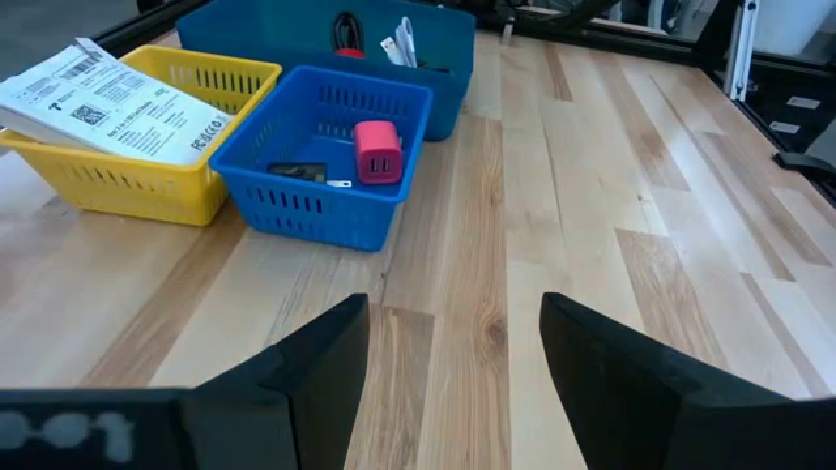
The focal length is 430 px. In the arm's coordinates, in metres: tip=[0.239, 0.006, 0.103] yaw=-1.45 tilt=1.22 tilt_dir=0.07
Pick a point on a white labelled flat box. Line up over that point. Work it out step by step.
White labelled flat box: at (111, 105)
Where the gripper would land: below the picture
Error right in the picture ≈ -0.195 m
Error up in the picture ≈ 0.177 m
Picture right, in the arm's axes = (cos(yaw), sin(yaw)) = (cos(-1.45), sin(-1.45)) = (0.121, -0.993)
Picture up, in the arm's axes = (-sin(yaw), cos(yaw)) = (0.993, 0.121)
Move = error right × picture right + error up × picture up = -0.195 × (0.121, -0.993) + 0.177 × (0.993, 0.121) = (0.152, 0.215) m
Goal = tip + move = (0.239, 0.006) + (0.152, 0.215) = (0.391, 0.221) m
Length of the move = √(0.152² + 0.215²) = 0.263 m
Already lined up (within 0.02 m)? 0.263 ≥ 0.02, so no
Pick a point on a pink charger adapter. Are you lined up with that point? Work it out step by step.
Pink charger adapter: at (380, 150)
Where the gripper would land: below the picture
Error right in the picture ≈ -0.030 m
Error up in the picture ≈ 0.203 m
Picture right, in the arm's axes = (cos(yaw), sin(yaw)) = (cos(-1.45), sin(-1.45)) = (0.121, -0.993)
Picture up, in the arm's axes = (-sin(yaw), cos(yaw)) = (0.993, 0.121)
Move = error right × picture right + error up × picture up = -0.030 × (0.121, -0.993) + 0.203 × (0.993, 0.121) = (0.198, 0.054) m
Goal = tip + move = (0.239, 0.006) + (0.198, 0.054) = (0.437, 0.060) m
Length of the move = √(0.198² + 0.054²) = 0.205 m
Lined up (within 0.02 m)? 0.205 ≥ 0.02, so no
